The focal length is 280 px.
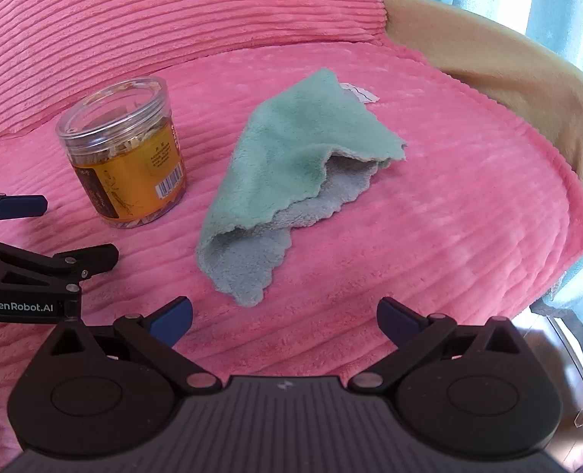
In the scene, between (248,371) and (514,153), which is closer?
(248,371)

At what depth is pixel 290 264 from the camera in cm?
18.2

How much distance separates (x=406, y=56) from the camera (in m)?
0.498

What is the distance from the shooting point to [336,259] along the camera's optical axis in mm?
186

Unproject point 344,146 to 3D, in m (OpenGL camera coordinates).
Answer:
(0.040, 0.067, -0.203)

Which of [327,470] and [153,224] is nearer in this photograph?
[327,470]

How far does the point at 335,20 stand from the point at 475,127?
1.287 ft

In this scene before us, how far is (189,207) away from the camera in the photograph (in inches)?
8.40

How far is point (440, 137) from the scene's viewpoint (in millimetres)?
279

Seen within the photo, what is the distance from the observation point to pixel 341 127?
214 millimetres

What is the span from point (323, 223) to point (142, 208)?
134 millimetres

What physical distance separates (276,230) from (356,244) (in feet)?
0.183

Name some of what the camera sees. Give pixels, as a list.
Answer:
- clear orange-labelled plastic jar (123,154)

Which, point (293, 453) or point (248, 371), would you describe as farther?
point (248, 371)

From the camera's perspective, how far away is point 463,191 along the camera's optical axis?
23.1 centimetres

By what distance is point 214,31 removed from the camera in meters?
0.404

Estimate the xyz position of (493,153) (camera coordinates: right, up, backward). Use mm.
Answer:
(245, 99, -271)

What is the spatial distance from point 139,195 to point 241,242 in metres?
0.085
